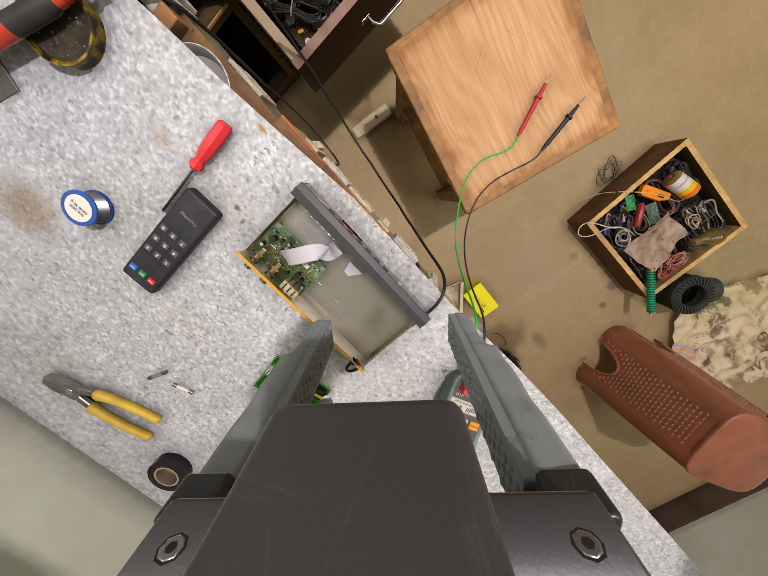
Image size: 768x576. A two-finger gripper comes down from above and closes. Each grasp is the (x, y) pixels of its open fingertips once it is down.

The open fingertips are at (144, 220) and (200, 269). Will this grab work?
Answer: Yes

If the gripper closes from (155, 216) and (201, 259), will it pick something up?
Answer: Yes

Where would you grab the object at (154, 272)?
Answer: [[153, 222], [197, 261]]

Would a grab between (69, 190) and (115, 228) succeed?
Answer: Yes

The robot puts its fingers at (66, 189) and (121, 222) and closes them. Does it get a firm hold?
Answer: Yes

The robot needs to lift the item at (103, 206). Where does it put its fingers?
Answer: [[85, 181], [101, 232]]

